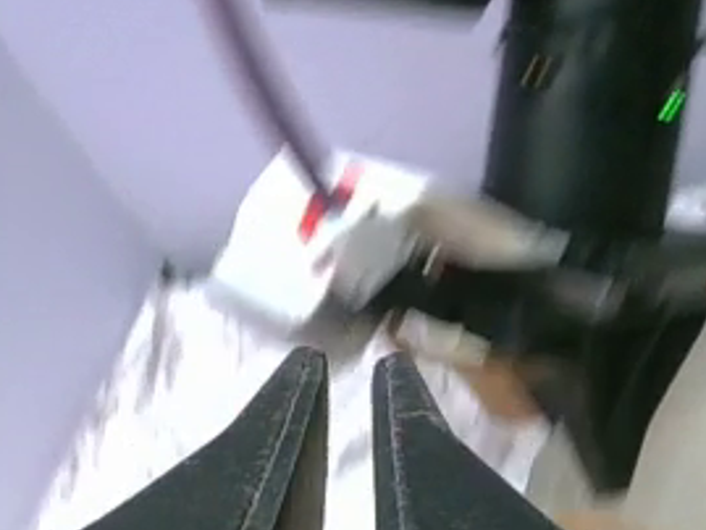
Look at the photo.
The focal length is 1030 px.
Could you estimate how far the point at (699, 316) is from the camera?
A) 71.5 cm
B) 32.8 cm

B) 32.8 cm

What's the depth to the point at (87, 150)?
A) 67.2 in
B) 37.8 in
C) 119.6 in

B) 37.8 in

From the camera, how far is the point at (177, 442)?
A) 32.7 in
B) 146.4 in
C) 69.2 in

A) 32.7 in

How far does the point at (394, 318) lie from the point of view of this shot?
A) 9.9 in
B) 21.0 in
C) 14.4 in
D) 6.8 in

A) 9.9 in

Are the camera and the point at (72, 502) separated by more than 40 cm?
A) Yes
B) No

A) Yes

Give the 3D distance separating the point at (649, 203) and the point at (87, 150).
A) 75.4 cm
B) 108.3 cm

A) 75.4 cm

